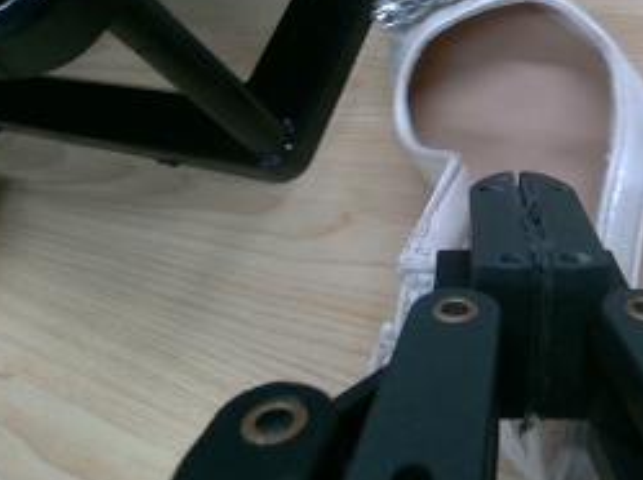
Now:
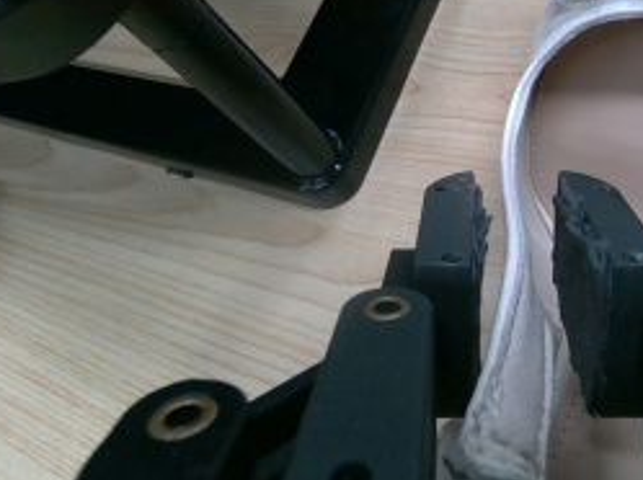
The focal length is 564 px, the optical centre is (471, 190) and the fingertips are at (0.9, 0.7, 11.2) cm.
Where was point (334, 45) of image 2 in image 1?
[288, 53]
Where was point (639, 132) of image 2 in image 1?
[495, 103]
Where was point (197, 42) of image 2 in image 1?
[167, 43]
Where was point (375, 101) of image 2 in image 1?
[321, 95]
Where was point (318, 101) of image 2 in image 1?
[274, 97]
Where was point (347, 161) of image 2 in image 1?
[297, 142]
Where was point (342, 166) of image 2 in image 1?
[292, 146]
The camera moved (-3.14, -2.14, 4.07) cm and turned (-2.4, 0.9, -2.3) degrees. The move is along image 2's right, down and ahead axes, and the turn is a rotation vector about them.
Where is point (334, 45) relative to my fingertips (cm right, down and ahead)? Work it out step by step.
Match in image 1: (288, 53)
Lens distortion: small
Without the rotation = (288, 53) rotated by (2.4, -0.9, 2.3) degrees = (282, 19)
Parallax in x = 282 − 334 = -52 px
Pixels from centre = 282 − 471 = -189 px
Depth = (focal length × move right − pixels from centre × move ahead) ÷ parallax = (564 × (-3.14) − (-189) × 4.07) ÷ (-52) = (-1770.96 − (-769.23)) ÷ (-52) = -1001.73 ÷ (-52) = 19.3 cm
Right of the camera = (x − centre x) × depth ÷ focal length = (334 − 471) × 19.3 ÷ 564 = -4.7 cm
Down from the camera = (y − centre y) × depth ÷ focal length = (45 − 190) × 19.3 ÷ 564 = -5.0 cm
From the fingertips = (right, down, depth) − fingertips = (-4.7, -5.0, 19.3) − (0.9, 0.7, 11.2) = (-5.6, -5.7, 8.1) cm
Would the fingertips close on that exact spot? no
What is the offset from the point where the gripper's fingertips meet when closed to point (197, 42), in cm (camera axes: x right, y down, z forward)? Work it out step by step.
Match in image 1: (167, 43)
Lens distortion: small
Without the rotation = (167, 43) rotated by (2.4, -0.9, 2.3) degrees = (158, 3)
Parallax in x = 158 − 197 = -39 px
Pixels from centre = 158 − 471 = -313 px
Depth = (focal length × move right − pixels from centre × move ahead) ÷ parallax = (564 × (-3.14) − (-313) × 4.07) ÷ (-39) = (-1770.96 − (-1273.91)) ÷ (-39) = -497.05 ÷ (-39) = 12.7 cm
Right of the camera = (x − centre x) × depth ÷ focal length = (197 − 471) × 12.7 ÷ 564 = -6.2 cm
Down from the camera = (y − centre y) × depth ÷ focal length = (42 − 190) × 12.7 ÷ 564 = -3.3 cm
From the fingertips = (right, down, depth) − fingertips = (-6.2, -3.3, 12.7) − (0.9, 0.7, 11.2) = (-7.1, -4.0, 1.5) cm
Would the fingertips close on that exact spot? no
